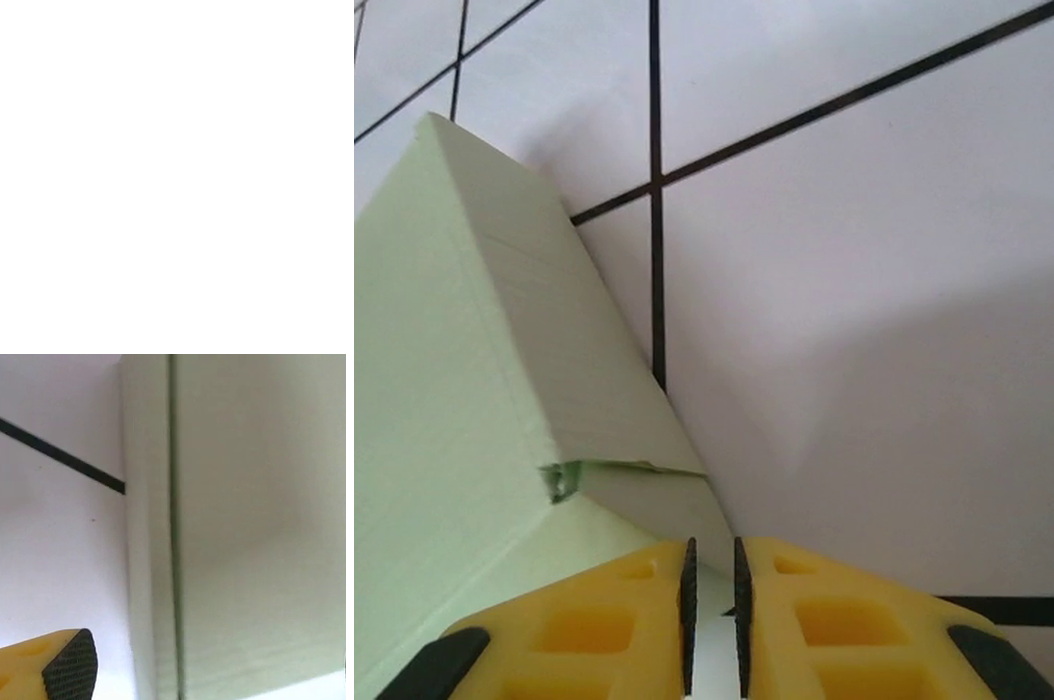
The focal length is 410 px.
- Aligning with the pale green paper box near (321, 529). Lateral correction? Vertical correction, in centimeters?
- 3.2 cm right and 0.7 cm up to line up with the pale green paper box near (321, 529).
